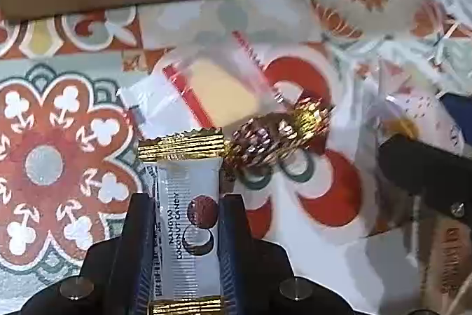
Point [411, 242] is 0.000 m above the work surface.
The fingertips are 0.025 m off the work surface.
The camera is 0.155 m above the work surface.
